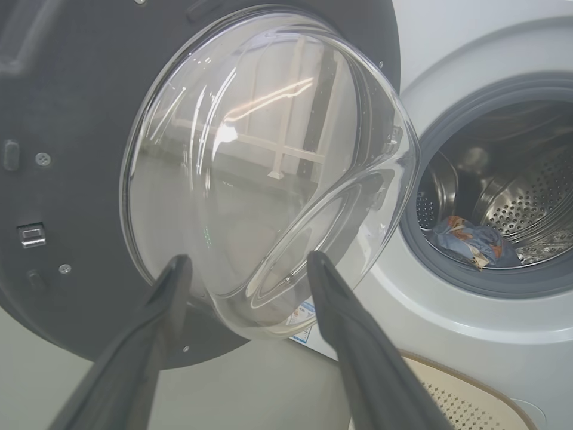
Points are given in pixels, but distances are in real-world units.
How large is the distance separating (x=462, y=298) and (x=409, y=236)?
0.461ft

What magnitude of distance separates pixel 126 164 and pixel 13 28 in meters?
0.08

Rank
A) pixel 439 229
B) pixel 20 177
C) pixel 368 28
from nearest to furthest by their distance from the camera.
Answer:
1. pixel 20 177
2. pixel 368 28
3. pixel 439 229

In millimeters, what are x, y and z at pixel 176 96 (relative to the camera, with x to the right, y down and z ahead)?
(-67, -73, 170)

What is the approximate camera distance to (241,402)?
53.4 centimetres

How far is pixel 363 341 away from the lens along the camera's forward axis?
67mm

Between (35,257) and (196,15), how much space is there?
169 millimetres

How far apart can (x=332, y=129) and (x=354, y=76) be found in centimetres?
4.8

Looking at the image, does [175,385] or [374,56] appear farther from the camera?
[175,385]

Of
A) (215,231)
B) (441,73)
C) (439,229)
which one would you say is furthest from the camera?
(439,229)

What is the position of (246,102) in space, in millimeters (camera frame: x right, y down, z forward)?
(-26, -72, 182)

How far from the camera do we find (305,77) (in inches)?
8.02

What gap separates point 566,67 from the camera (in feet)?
1.18

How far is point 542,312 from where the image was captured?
1.572 feet

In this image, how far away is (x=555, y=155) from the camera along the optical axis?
63.7 cm

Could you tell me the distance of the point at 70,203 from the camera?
0.511ft

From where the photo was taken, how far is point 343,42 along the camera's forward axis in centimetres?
20.5

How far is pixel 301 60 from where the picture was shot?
0.20 meters

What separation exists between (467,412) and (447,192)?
1.539ft

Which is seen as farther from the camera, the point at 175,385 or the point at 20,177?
the point at 175,385

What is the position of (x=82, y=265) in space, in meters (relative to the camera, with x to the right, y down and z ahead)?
(-0.131, 0.033, 0.175)

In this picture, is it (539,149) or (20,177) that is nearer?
(20,177)

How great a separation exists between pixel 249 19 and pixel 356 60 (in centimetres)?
9.1
